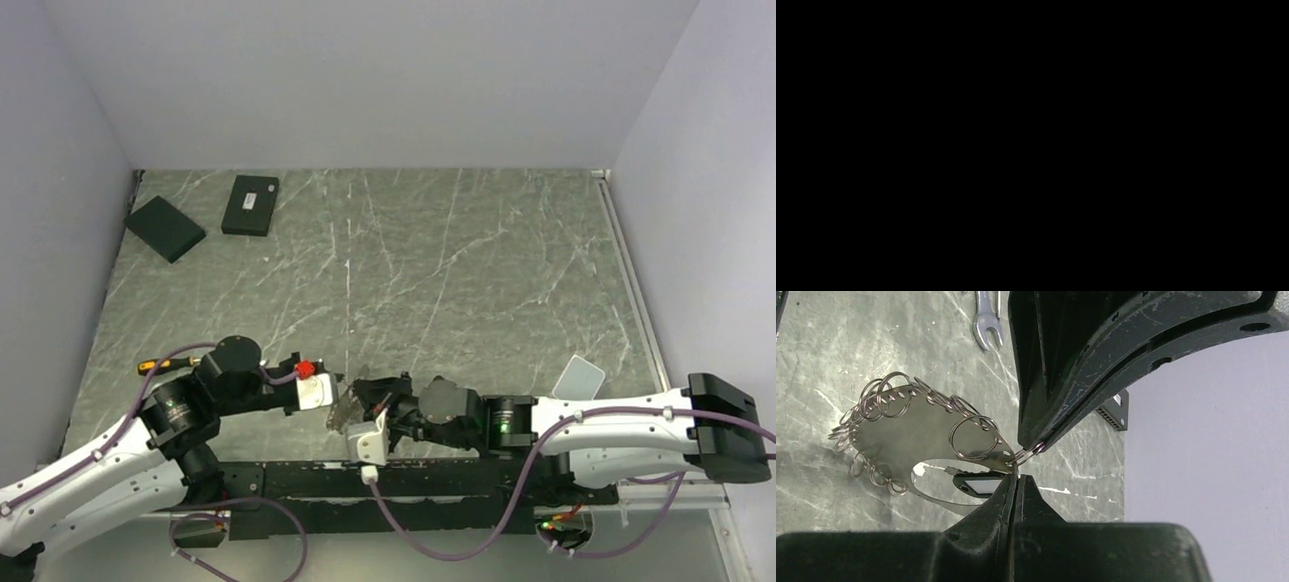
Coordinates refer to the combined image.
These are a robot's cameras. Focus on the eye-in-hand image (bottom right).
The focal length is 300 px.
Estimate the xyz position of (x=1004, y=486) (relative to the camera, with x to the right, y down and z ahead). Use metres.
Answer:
(-0.011, 0.020, 0.122)

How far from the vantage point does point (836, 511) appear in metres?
0.230

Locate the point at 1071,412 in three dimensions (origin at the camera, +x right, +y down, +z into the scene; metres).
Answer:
(0.018, -0.011, 0.141)

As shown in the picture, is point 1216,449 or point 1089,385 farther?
point 1216,449

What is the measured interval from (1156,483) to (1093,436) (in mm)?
222

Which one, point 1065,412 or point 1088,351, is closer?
point 1088,351

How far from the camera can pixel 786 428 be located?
21.0 cm

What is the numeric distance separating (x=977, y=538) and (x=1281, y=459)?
0.720 m

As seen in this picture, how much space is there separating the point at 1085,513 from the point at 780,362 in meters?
0.493

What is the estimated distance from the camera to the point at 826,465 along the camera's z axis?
8.98 inches

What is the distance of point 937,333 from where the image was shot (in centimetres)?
32.5

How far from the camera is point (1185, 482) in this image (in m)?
0.678

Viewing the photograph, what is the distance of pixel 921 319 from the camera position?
31.0cm

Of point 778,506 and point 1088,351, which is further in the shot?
point 778,506

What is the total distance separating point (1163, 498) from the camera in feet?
2.291

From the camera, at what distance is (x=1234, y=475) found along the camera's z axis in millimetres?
628

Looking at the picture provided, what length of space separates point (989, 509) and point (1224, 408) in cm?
72.9
